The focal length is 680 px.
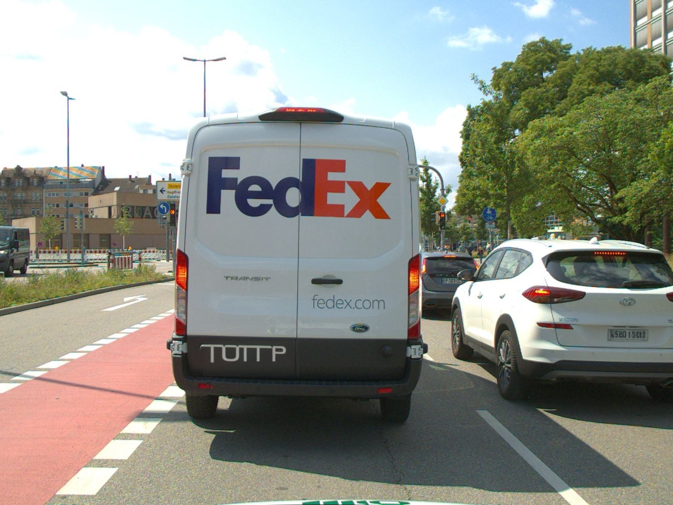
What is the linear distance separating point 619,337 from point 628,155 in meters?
26.2

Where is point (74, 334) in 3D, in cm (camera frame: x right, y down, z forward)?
(-448, 133, 1151)

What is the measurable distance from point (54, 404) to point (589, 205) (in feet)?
115

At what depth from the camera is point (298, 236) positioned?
5.19 m

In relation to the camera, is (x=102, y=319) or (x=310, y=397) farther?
(x=102, y=319)

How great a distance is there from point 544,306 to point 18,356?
22.9ft

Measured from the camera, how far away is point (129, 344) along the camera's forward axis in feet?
34.9

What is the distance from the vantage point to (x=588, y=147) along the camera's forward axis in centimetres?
3070

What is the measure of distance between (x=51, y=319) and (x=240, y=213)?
9.92 metres

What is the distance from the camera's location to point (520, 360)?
6.91 metres

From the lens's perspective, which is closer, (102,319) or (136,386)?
(136,386)

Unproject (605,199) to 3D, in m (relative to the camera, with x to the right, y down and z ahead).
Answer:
(13.17, -2.46, 33.55)

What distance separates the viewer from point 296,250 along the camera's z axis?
204 inches

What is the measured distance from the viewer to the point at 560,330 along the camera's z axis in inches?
255

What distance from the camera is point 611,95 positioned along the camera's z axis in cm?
3272

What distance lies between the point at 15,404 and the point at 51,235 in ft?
216

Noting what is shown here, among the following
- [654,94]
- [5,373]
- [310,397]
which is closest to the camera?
[310,397]

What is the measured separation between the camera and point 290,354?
5.04 m

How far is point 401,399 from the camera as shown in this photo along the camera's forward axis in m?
4.99

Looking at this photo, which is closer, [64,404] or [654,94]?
[64,404]

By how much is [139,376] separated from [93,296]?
12.0 m

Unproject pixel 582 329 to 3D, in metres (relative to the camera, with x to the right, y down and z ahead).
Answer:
(2.32, 0.69, 6.46)

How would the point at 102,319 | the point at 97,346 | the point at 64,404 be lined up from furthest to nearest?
the point at 102,319 > the point at 97,346 > the point at 64,404
